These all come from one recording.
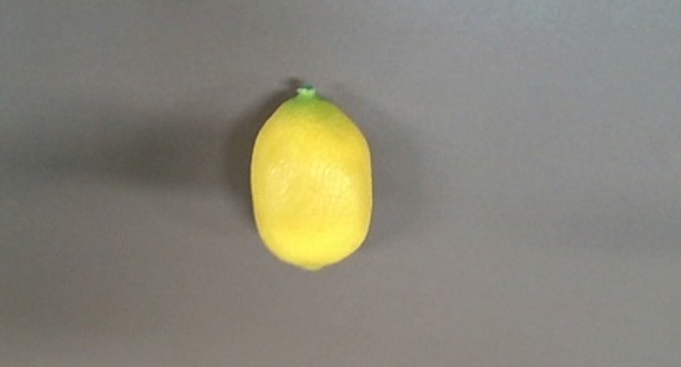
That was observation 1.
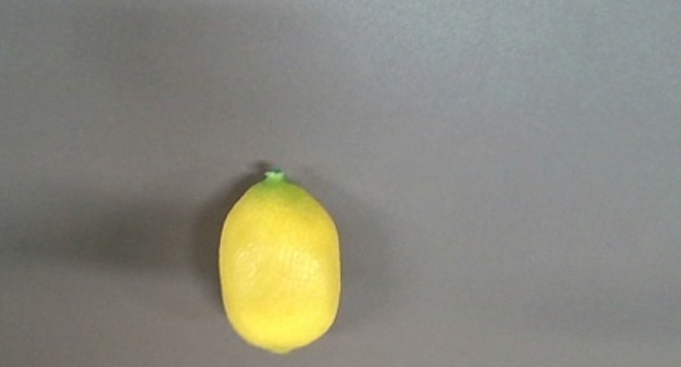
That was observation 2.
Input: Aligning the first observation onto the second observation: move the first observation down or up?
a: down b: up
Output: a
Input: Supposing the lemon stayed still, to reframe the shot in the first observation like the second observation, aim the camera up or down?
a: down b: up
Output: b
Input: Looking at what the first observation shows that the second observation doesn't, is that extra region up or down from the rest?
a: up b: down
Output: b
